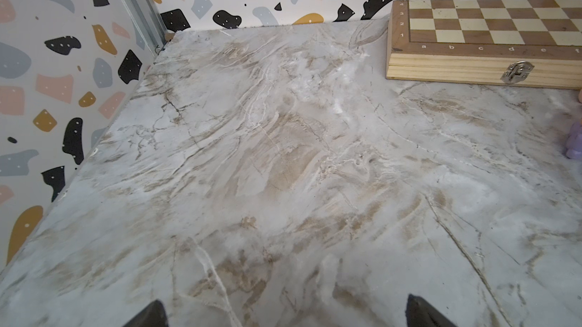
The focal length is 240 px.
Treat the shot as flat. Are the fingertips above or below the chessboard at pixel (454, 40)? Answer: Below.
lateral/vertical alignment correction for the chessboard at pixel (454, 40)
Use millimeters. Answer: Right by 172 mm; up by 94 mm.
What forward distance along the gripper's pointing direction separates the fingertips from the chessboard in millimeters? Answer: 217 mm.
